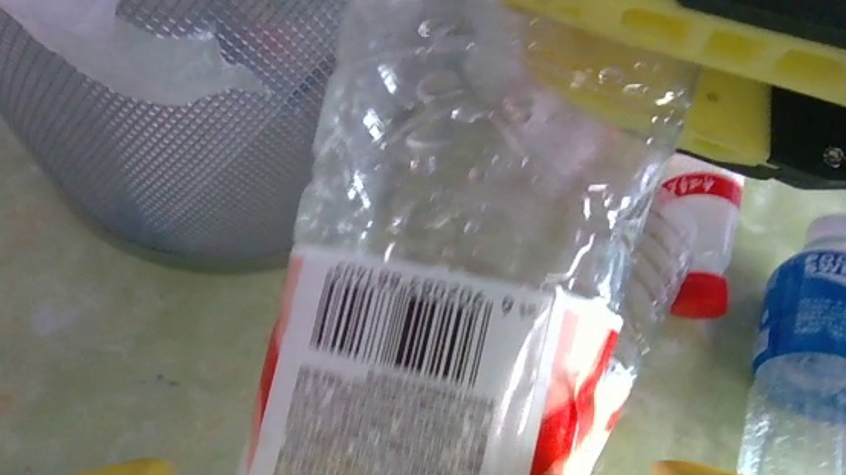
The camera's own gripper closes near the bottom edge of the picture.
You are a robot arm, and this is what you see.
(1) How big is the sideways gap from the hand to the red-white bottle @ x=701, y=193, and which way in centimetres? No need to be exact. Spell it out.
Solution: sixteen centimetres right
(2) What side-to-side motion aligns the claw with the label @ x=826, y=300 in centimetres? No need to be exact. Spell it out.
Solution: twenty-one centimetres right
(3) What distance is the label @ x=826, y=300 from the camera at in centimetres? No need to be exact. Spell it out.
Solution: thirty centimetres
